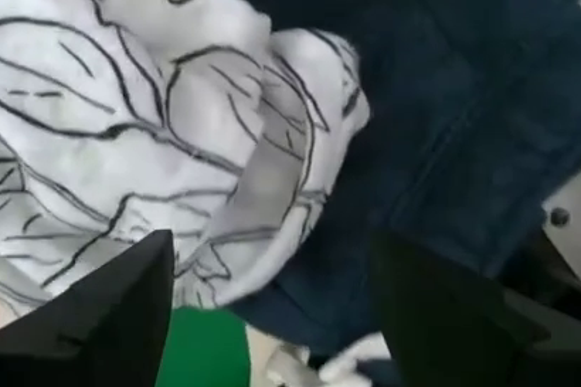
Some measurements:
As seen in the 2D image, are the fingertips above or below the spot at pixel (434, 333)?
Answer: Above
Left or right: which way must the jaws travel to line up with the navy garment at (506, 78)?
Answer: Right
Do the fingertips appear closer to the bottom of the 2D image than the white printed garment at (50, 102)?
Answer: Yes
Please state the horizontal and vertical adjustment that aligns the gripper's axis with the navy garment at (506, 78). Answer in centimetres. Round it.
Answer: Right 8 cm; up 3 cm
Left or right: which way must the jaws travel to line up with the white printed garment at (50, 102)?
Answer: Left
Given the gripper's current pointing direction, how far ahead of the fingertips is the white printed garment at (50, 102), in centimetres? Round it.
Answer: 2 cm
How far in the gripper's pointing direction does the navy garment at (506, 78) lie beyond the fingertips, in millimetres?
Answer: 53 mm
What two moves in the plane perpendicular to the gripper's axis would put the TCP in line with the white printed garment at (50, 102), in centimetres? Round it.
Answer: Left 6 cm; up 3 cm
